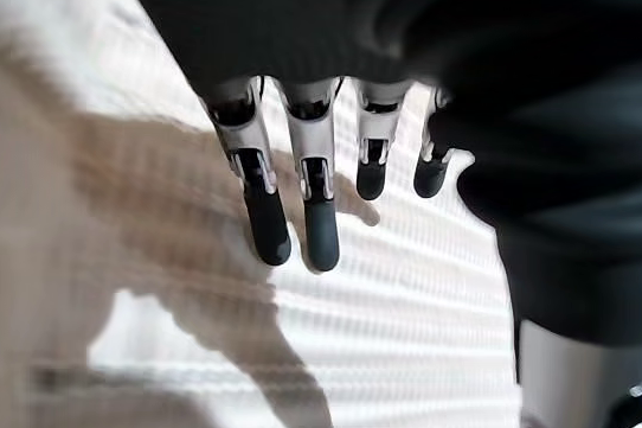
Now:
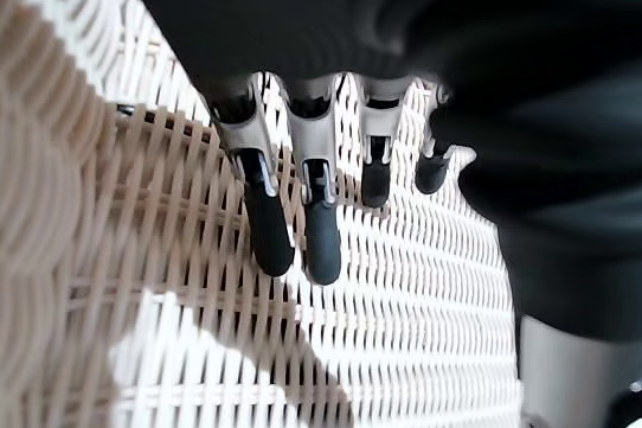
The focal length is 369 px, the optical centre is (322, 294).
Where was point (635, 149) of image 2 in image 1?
on the gripper
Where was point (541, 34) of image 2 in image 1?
on the gripper
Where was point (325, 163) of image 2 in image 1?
on the gripper
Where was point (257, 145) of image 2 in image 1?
on the gripper
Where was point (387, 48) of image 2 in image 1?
on the gripper
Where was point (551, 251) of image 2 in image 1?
on the gripper
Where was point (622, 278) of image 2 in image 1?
on the gripper
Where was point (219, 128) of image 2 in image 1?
on the gripper
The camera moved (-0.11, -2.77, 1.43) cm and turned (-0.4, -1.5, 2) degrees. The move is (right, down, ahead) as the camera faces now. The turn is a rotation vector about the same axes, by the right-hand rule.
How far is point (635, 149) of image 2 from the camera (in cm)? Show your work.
Same point in image 1: it moves with the camera, so can't triangulate
Estimated depth ~ 4.4 cm
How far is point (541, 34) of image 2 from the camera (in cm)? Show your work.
Same point in image 1: it moves with the camera, so can't triangulate
Estimated depth ~ 4.2 cm
